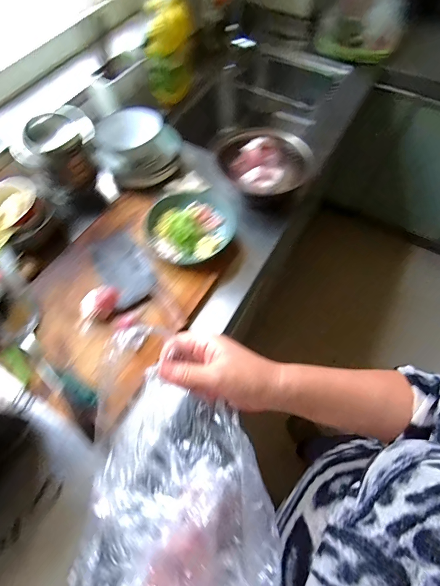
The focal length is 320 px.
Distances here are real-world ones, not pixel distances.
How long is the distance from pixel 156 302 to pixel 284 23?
1.263m

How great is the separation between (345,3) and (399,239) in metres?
1.035

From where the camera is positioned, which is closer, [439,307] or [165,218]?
[165,218]

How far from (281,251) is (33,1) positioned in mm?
1490

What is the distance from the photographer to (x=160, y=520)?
0.869 ft

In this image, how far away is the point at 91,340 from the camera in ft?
1.993

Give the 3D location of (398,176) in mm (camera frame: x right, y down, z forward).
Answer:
(781, -509, 1403)

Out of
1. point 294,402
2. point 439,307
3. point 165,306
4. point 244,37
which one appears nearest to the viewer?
point 294,402

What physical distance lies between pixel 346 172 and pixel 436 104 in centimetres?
41.1

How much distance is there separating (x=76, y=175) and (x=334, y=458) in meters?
0.743

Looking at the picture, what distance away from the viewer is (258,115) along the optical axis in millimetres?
1175

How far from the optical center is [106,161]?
78.1 cm

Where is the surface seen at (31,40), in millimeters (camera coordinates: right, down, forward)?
(-610, -818, 1031)

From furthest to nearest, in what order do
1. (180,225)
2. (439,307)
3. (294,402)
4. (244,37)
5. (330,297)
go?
(330,297)
(439,307)
(244,37)
(180,225)
(294,402)

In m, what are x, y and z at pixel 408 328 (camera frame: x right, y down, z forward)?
(1.083, 0.204, 1.849)

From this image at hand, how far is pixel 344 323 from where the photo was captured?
1.994 m

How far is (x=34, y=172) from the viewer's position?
25.98 inches

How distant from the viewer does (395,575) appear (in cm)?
23.3

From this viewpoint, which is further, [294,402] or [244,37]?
[244,37]

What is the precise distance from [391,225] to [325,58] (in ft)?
2.752

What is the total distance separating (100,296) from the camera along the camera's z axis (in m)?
0.601

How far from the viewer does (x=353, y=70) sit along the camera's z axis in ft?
3.684

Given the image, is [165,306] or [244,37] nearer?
[165,306]
